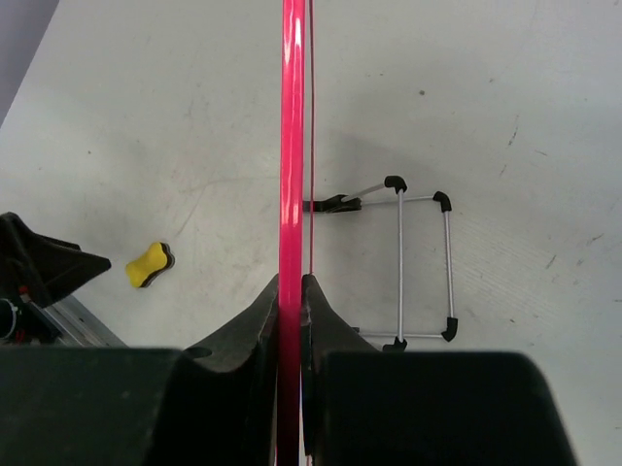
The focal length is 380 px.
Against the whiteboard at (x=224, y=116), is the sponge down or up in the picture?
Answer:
down
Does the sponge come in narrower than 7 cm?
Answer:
yes
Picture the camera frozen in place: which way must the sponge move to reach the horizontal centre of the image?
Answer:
right
